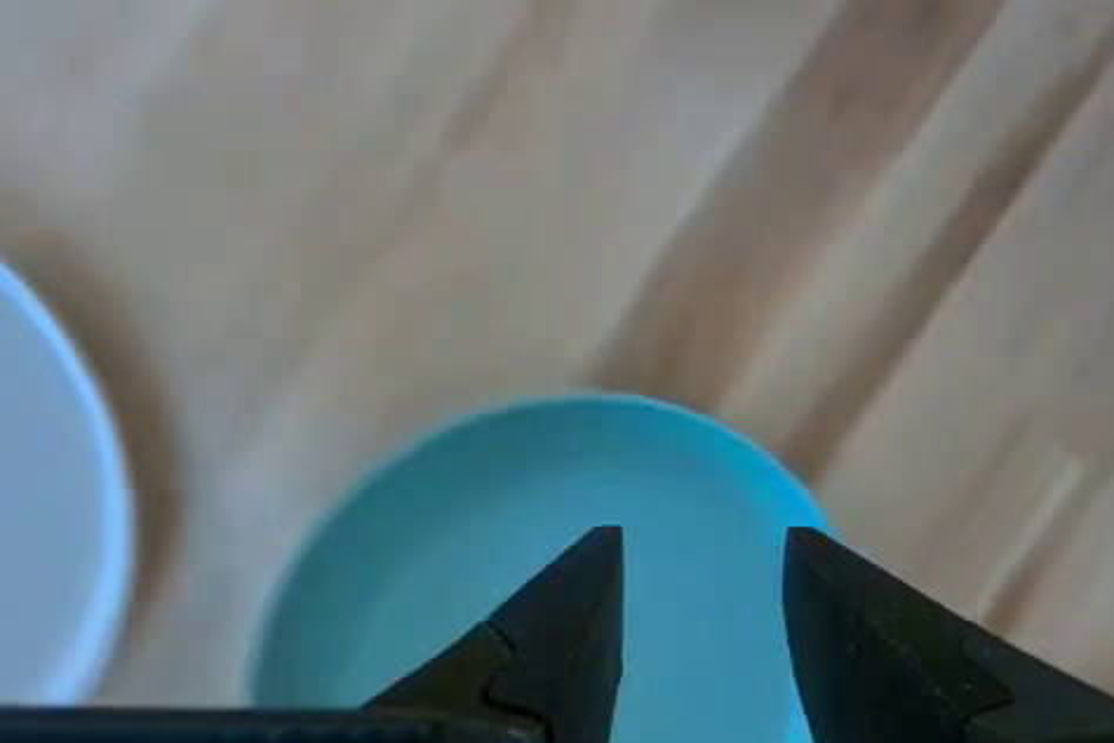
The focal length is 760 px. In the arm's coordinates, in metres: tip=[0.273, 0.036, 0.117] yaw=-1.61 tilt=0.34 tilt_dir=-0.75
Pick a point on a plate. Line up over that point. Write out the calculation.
Plate: at (558, 466)
Spot straight below the gripper: (588, 455)
Gap right in the image ≈ -0.009 m
Gap up in the image ≈ -0.003 m
Image right, in the arm's axes = (cos(yaw), sin(yaw)) = (cos(-1.61), sin(-1.61)) = (-0.039, -0.999)
Image up, in the arm's axes = (-sin(yaw), cos(yaw)) = (0.999, -0.039)
Move = gap right × image right + gap up × image up = -0.009 × (-0.039, -0.999) + (-0.003) × (0.999, -0.039) = (-0.003, 0.009) m
Goal = tip + move = (0.273, 0.036) + (-0.003, 0.009) = (0.270, 0.045) m
Length of the move = √((-0.003)² + 0.009²) = 0.009 m
Lined up to begin with (within 0.02 m)? 0.009 < 0.02, so yes
